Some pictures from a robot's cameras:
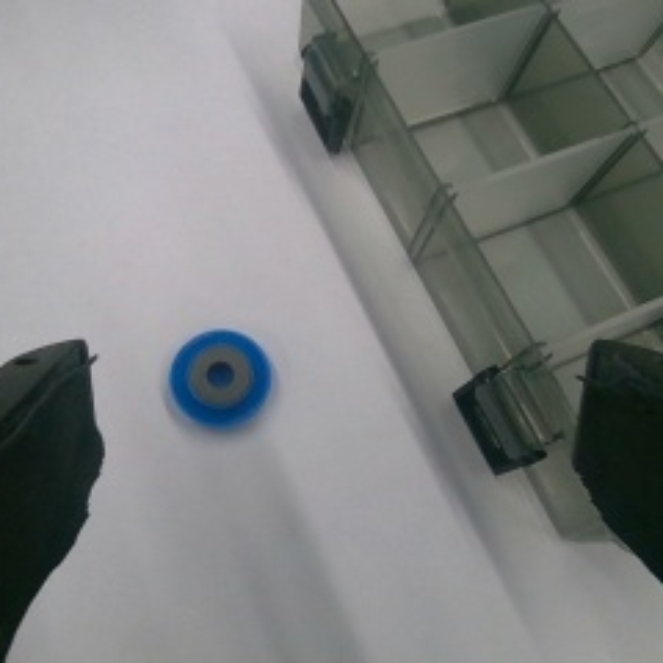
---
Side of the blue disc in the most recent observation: left.
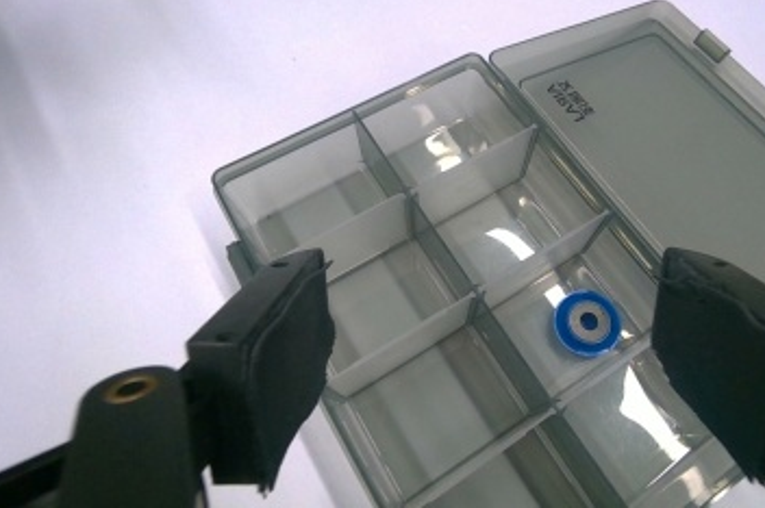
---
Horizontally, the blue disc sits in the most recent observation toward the right.
